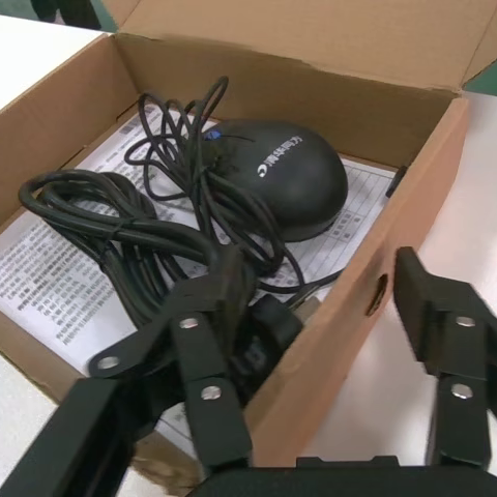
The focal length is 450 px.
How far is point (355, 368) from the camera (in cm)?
18.8
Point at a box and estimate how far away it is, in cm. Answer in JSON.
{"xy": [355, 69], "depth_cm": 22.9}
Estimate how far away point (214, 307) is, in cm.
12.3
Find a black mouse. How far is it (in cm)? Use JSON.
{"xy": [269, 155], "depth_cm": 21.7}
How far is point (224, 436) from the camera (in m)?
0.082
